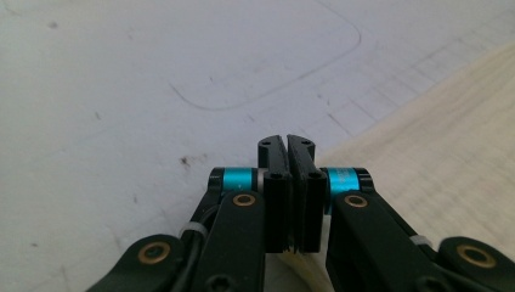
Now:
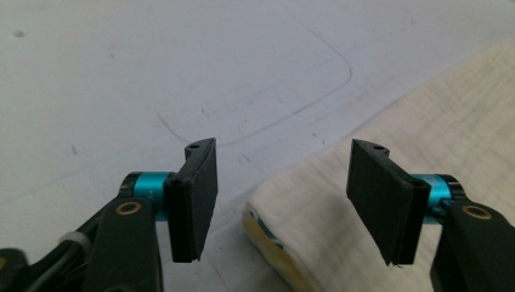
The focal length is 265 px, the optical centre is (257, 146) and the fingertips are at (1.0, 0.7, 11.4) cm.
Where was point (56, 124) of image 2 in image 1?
[82, 96]
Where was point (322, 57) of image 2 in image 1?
[331, 26]
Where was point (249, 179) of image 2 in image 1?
[253, 137]
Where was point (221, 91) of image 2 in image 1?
[229, 61]
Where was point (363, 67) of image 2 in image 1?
[374, 32]
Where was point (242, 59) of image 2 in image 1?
[250, 32]
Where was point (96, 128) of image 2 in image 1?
[116, 97]
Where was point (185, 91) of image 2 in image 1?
[195, 63]
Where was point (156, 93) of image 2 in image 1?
[168, 66]
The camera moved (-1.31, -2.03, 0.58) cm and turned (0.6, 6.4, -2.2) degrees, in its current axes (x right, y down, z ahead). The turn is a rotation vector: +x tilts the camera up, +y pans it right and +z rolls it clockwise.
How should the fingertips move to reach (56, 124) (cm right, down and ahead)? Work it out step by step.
Match in image 1: (82, 96)
Lens distortion: small
With the camera's turn undone = (82, 96) rotated by (-0.6, -6.4, 2.2) degrees = (39, 87)
Parallax in y = 87 - 124 = -37 px
Pixels from centre = 87 - 146 = -59 px
Depth = (focal length * move down - pixels from centre * move ahead) / parallax = (265 * (-2.03) - (-59) * 0.58) / (-37) = (-537.95 - (-34.22)) / (-37) = -503.73 / (-37) = 13.6 cm
Right of the camera: about -10.5 cm
Down from the camera: about -1.1 cm
Offset = (right, down, depth) - fingertips = (-10.5, -1.1, 13.6) - (1.0, 0.7, 11.4) = (-11.5, -1.8, 2.2) cm
Between the fingers? no
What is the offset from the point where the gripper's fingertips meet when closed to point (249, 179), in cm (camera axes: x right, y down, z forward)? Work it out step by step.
Match in image 1: (253, 137)
Lens distortion: small
With the camera's turn undone = (253, 137) rotated by (-0.6, -6.4, 2.2) degrees = (224, 139)
Parallax in y = 139 - 179 = -40 px
Pixels from centre = 139 - 146 = -7 px
Depth = (focal length * move down - pixels from centre * move ahead) / parallax = (265 * (-2.03) - (-7) * 0.58) / (-40) = (-537.95 - (-4.06)) / (-40) = -533.89 / (-40) = 13.3 cm
Right of the camera = (x - centre x) * depth / focal length = (249 - 257) * 13.3 / 265 = -0.4 cm
Down from the camera = (y - centre y) * depth / focal length = (179 - 146) * 13.3 / 265 = 1.7 cm
Offset = (right, down, depth) - fingertips = (-0.4, 1.7, 13.3) - (1.0, 0.7, 11.4) = (-1.4, 1.0, 1.9) cm
Between the fingers? no
